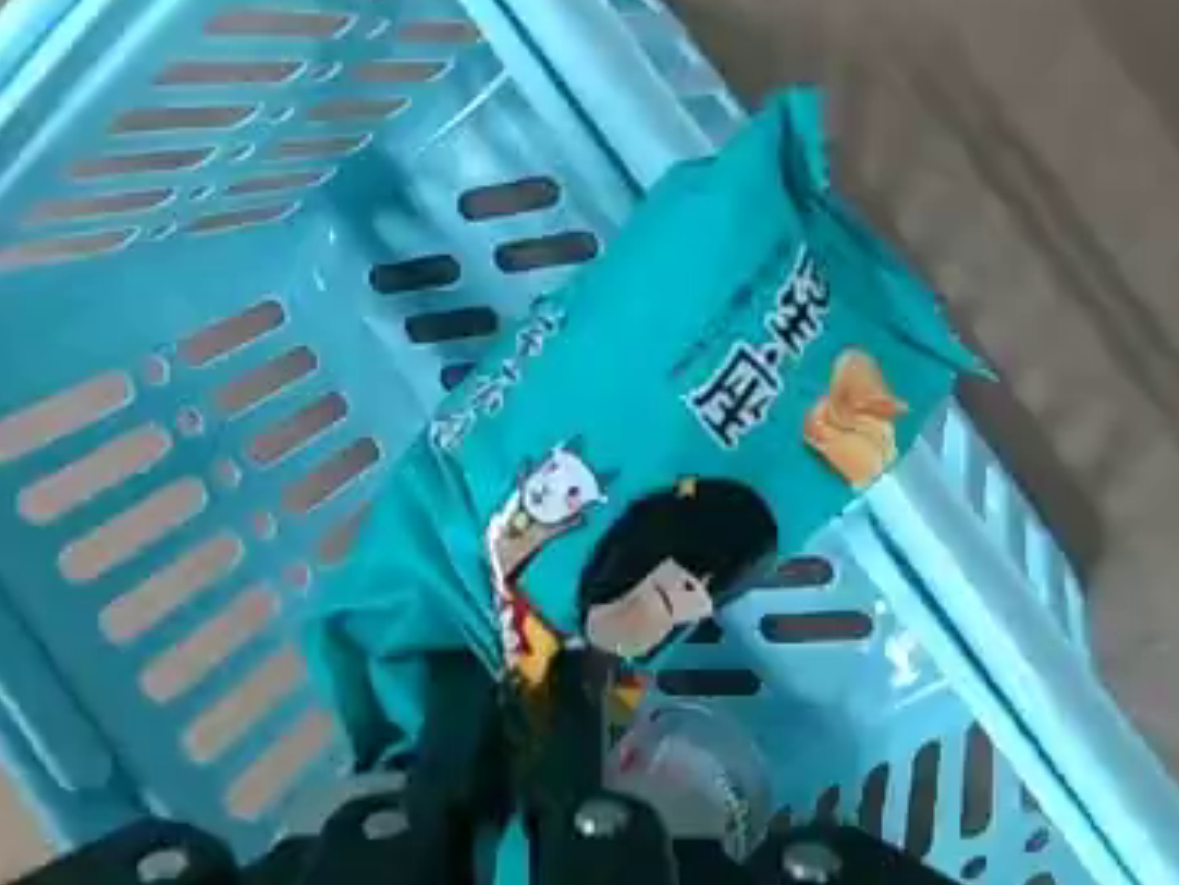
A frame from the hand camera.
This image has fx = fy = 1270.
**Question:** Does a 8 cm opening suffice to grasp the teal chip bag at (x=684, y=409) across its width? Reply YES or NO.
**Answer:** YES

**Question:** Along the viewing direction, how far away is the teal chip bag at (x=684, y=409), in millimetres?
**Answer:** 150 mm

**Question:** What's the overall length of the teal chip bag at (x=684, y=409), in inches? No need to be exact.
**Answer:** 3 in

